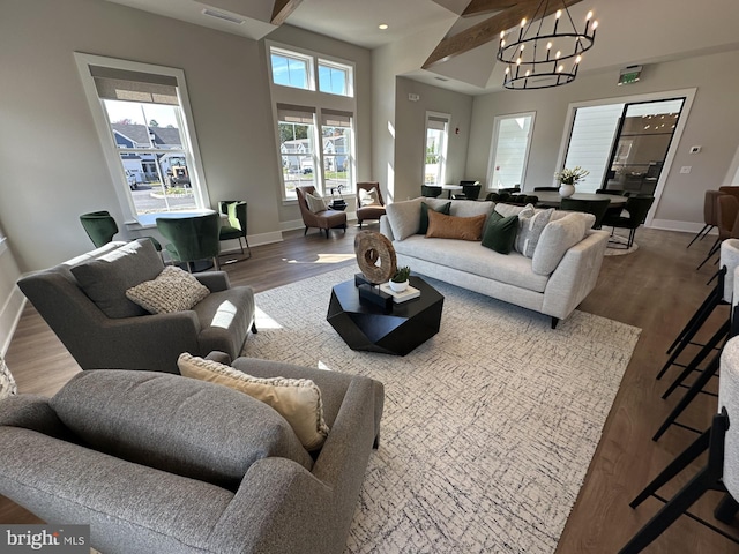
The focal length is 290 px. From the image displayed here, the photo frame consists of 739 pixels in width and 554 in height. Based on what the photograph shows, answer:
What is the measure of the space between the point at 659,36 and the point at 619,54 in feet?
1.66

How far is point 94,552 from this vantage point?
44.5 inches

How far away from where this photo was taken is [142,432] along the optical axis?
0.69m

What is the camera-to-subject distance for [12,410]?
742 millimetres

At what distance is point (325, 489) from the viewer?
2.33ft

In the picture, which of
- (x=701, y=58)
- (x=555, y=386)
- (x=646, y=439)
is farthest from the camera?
(x=701, y=58)

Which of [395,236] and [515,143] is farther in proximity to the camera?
[515,143]

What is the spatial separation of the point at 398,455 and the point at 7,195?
15.6 feet

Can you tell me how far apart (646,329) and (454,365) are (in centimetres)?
183

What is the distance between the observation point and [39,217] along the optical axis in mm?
3381

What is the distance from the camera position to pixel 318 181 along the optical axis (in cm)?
618

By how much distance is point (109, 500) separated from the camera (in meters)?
0.56

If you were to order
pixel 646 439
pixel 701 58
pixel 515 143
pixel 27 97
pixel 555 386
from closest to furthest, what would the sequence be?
1. pixel 646 439
2. pixel 555 386
3. pixel 27 97
4. pixel 701 58
5. pixel 515 143

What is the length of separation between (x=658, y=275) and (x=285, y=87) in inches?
247

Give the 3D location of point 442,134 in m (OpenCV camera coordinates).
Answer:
(1.88, -3.66, 7.57)

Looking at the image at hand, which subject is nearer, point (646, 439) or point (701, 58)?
point (646, 439)

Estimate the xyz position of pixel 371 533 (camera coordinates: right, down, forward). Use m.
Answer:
(0.01, 1.03, 1.18)

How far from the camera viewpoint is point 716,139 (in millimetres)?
4941

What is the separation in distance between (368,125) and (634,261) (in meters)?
5.47

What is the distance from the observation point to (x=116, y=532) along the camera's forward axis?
58 centimetres

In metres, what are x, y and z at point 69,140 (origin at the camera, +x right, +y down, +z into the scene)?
(-3.43, -1.57, 3.37)

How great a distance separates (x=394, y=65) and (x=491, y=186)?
4.12 meters
